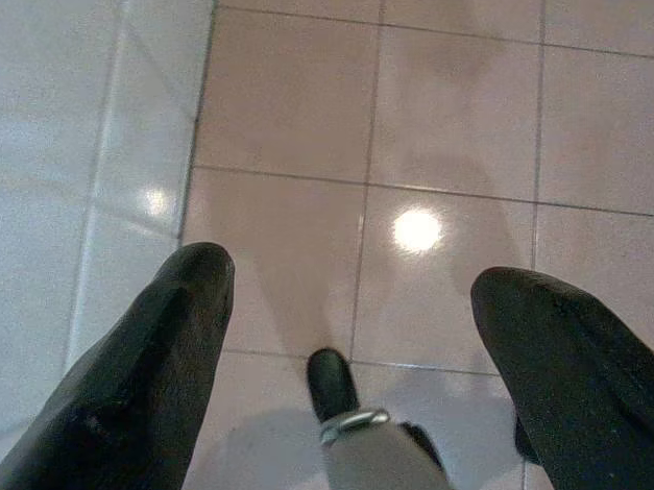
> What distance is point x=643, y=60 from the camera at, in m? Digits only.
0.742
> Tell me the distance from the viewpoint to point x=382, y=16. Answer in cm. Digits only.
73.2
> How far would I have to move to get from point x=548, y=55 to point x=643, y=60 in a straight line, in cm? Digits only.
17.3
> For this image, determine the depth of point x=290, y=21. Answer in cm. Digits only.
72.5
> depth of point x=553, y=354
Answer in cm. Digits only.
7.4
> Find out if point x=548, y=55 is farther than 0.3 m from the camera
Yes
